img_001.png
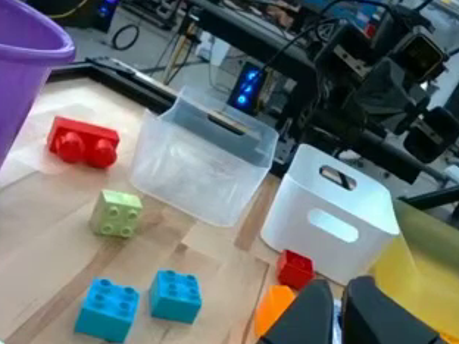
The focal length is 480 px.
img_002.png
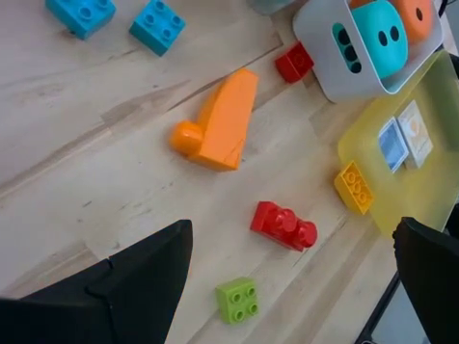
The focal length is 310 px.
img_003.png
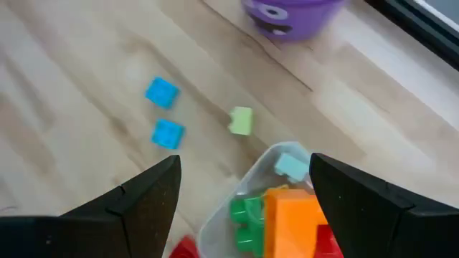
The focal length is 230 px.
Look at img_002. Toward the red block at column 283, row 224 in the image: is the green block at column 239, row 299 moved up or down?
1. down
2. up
2
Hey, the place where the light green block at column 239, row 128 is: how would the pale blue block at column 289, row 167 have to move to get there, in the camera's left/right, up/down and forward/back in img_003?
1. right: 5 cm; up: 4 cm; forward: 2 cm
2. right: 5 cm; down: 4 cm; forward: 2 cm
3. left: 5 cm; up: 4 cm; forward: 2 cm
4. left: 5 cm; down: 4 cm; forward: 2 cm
3
